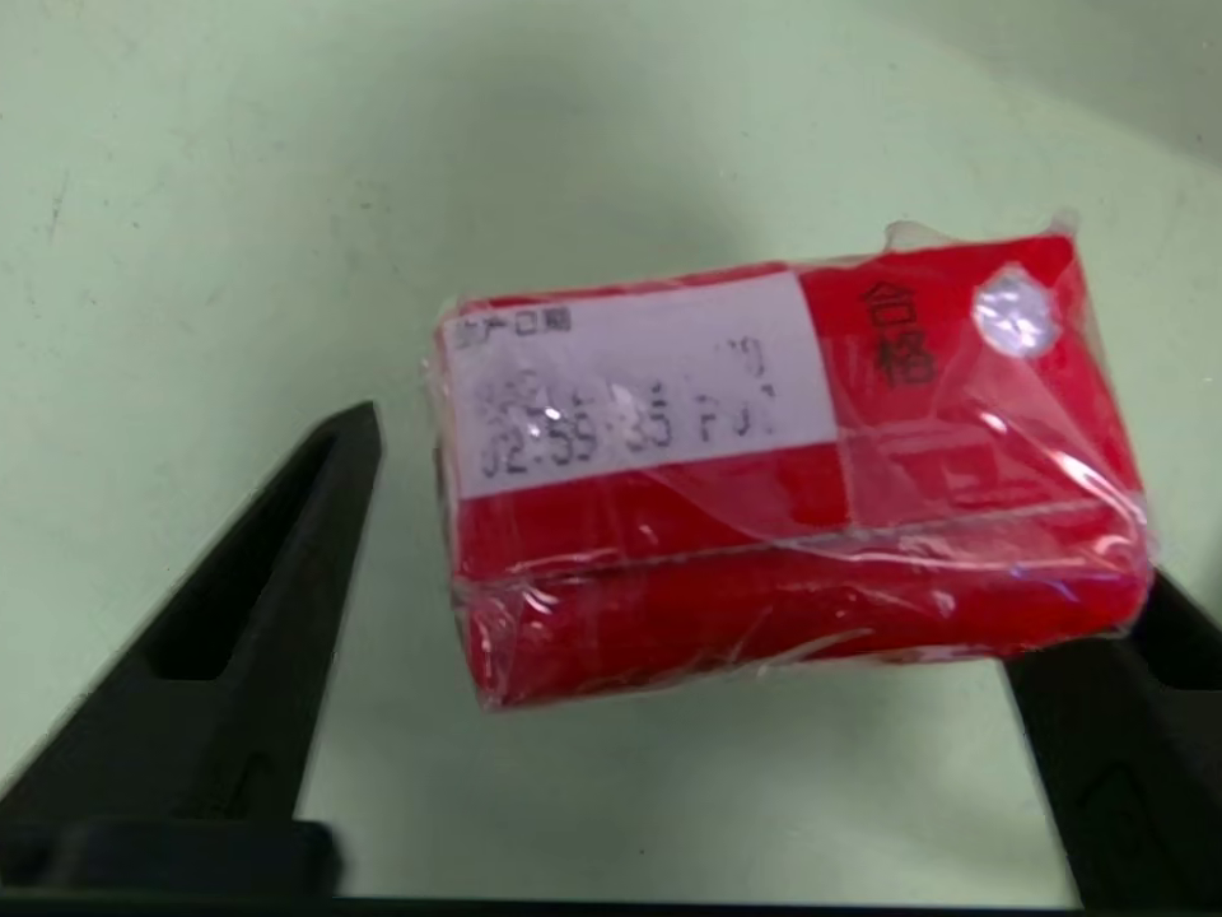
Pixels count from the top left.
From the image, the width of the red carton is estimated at 2.8 cm.
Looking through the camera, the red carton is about 5.3 cm away.
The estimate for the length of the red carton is 4.6 cm.
